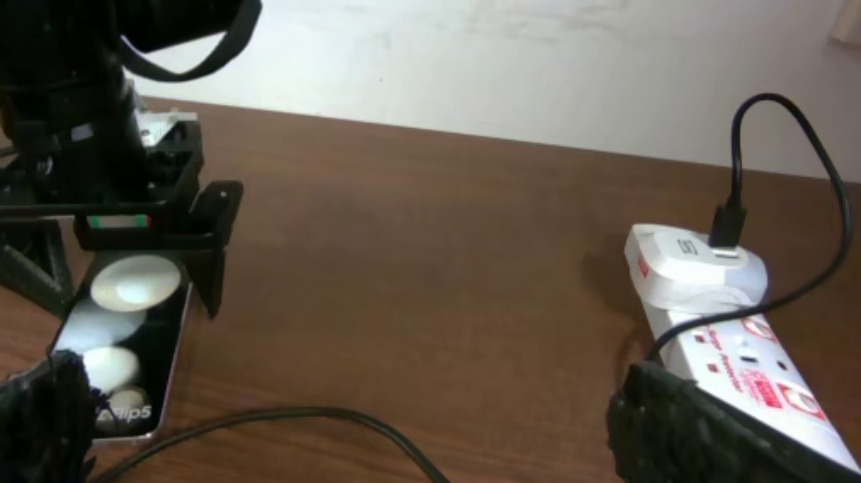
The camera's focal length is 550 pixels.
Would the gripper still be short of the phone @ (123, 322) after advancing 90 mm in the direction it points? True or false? True.
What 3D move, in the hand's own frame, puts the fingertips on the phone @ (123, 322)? Left 146 mm, down 147 mm, forward 198 mm.
